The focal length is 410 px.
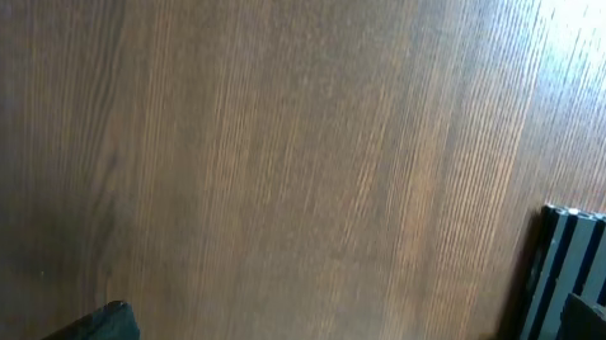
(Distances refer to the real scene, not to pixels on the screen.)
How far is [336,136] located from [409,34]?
0.283 feet

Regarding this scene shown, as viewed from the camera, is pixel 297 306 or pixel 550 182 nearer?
pixel 550 182

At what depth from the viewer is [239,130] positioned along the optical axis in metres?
0.306

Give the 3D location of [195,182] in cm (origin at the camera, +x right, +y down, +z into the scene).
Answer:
(-8.1, 0.9, 31.9)

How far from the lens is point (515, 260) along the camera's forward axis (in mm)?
303

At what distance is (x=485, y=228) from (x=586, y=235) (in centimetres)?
6.7

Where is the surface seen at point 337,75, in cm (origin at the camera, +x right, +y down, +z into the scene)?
(2.4, -6.6, 28.9)

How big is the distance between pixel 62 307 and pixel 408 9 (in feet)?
1.190

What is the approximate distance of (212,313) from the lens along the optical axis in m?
0.343

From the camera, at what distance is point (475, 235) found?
30.3 centimetres

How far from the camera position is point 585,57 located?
266 mm

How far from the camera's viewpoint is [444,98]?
28.4 centimetres

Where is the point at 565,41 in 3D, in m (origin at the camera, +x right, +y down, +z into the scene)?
(0.178, -0.088, 0.266)

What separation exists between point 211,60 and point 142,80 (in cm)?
5.3

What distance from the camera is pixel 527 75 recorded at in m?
0.274

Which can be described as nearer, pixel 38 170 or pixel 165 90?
pixel 165 90

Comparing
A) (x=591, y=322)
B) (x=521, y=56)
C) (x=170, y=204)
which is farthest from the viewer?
(x=170, y=204)

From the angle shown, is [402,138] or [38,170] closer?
[402,138]

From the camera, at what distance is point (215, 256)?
331 millimetres

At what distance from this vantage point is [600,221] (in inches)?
10.71

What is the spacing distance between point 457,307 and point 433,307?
0.019 meters

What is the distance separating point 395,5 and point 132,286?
0.973 feet

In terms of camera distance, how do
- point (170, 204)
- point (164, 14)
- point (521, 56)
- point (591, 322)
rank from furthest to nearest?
point (170, 204), point (164, 14), point (521, 56), point (591, 322)
